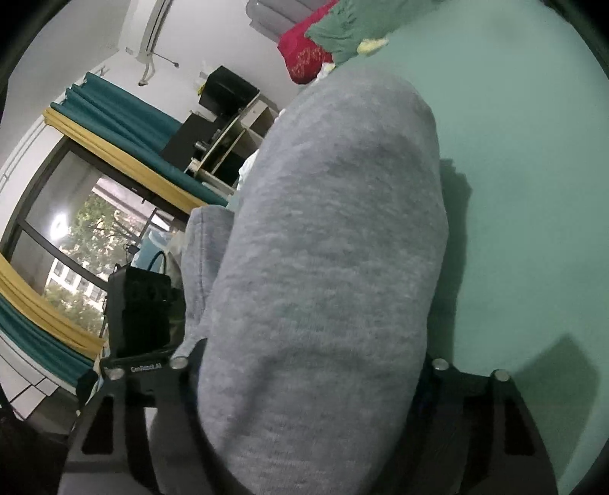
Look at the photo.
Do you have the red cushion in sight? (Y/N) Answer: Y.
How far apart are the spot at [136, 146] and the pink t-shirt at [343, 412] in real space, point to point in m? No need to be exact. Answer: This photo doesn't show any pink t-shirt.
